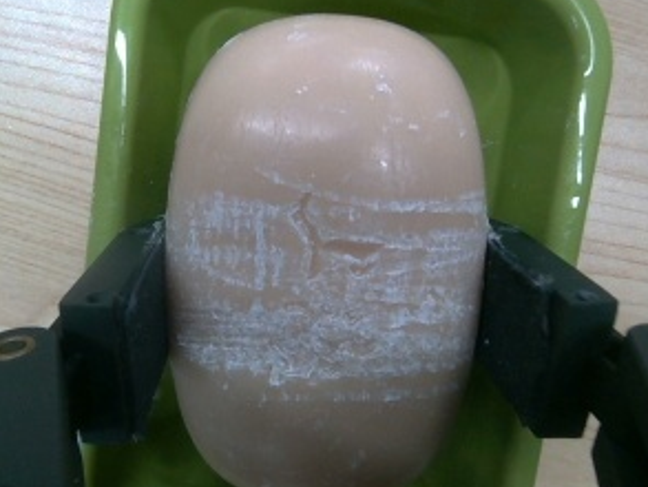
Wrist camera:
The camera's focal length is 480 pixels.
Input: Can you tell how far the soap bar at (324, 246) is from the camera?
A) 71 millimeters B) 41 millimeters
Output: A)
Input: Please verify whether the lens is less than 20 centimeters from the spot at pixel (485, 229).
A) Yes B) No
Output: A)
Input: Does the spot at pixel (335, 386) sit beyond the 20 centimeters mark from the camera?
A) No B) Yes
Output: A)
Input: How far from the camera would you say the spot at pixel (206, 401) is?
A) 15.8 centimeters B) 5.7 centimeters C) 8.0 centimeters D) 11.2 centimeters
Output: C)
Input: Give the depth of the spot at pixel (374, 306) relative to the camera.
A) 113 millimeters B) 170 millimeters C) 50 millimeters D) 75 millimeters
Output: D)
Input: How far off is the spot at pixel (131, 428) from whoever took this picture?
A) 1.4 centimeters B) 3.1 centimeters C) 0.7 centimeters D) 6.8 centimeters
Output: D)
